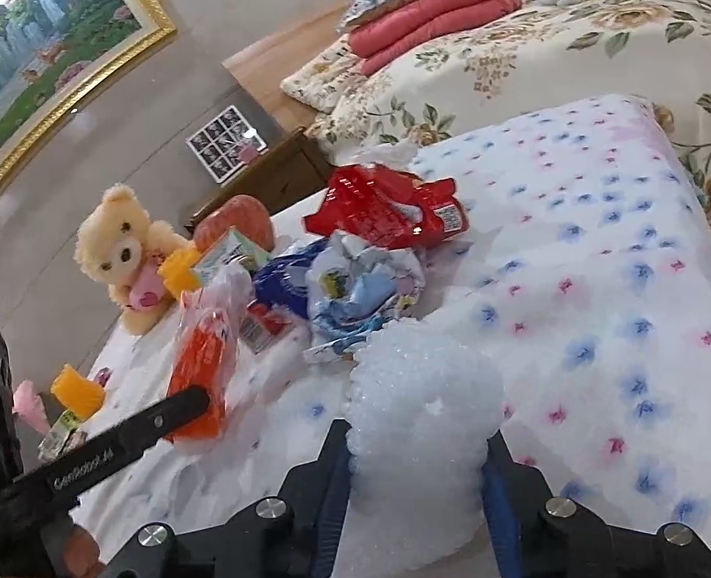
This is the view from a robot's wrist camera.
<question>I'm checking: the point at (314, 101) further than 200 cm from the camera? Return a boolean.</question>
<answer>false</answer>
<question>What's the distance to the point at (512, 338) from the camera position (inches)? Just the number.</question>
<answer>6.4</answer>
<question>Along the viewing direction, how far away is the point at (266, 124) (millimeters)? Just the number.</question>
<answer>1595</answer>
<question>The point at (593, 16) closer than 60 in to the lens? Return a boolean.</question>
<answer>true</answer>
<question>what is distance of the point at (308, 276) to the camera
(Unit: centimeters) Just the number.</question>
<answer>22.5</answer>
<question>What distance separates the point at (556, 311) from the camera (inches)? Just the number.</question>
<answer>6.2</answer>
